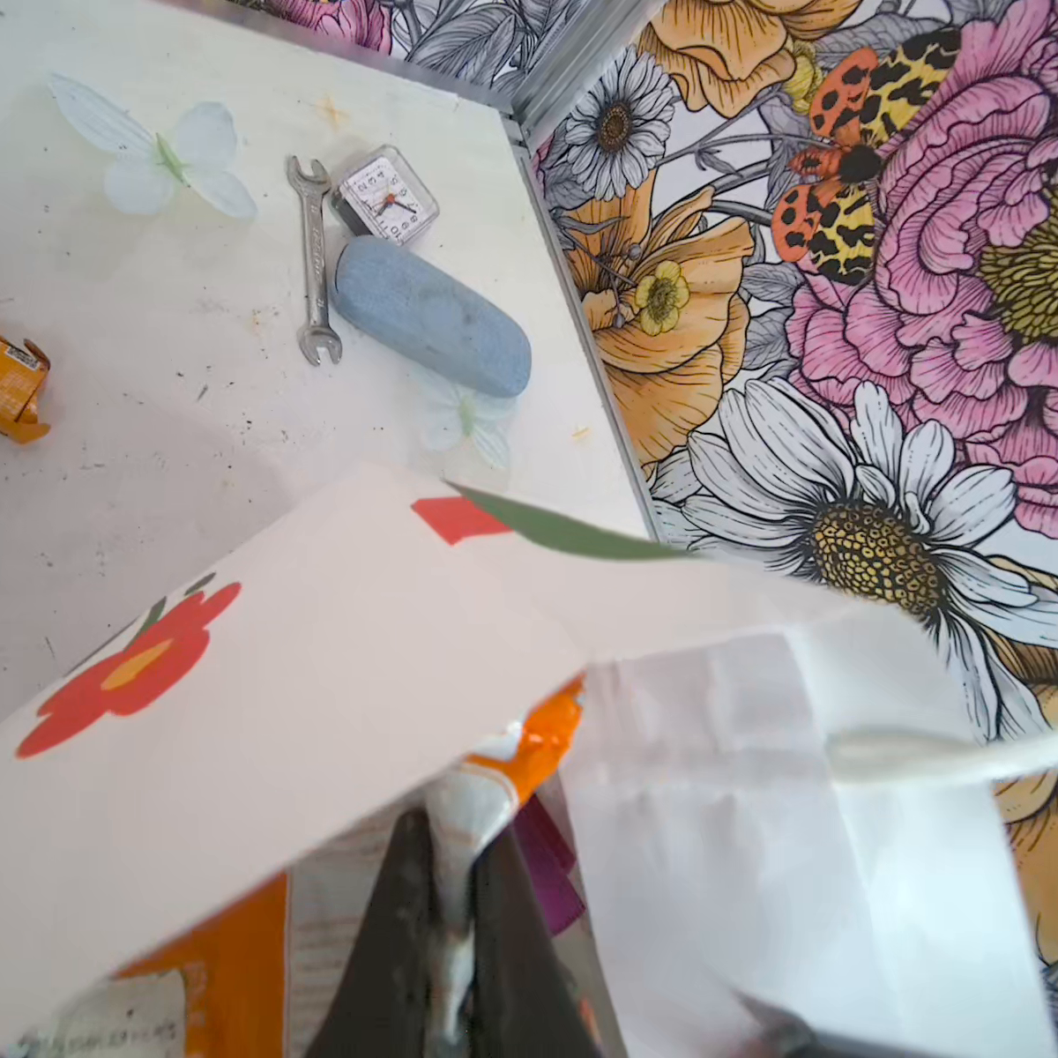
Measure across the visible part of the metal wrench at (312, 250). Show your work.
Actual size: about 13.4 cm
Edges: (308, 172), (320, 360)
Size in pixels = sqrt((320 - 308)^2 + (360 - 172)^2) = 188 px
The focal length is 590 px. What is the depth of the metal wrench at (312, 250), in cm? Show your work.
Distance from the camera = focal length * actual size / size in pixels = 590 * 13.4 / 188 = 42.1 cm
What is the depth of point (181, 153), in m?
0.368
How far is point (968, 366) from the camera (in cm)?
42.3
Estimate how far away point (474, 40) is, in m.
0.557
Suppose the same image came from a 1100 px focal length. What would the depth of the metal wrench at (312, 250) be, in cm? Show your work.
Distance from the camera = focal length * actual size / size in pixels = 1100 * 13.4 / 188 = 78.4 cm
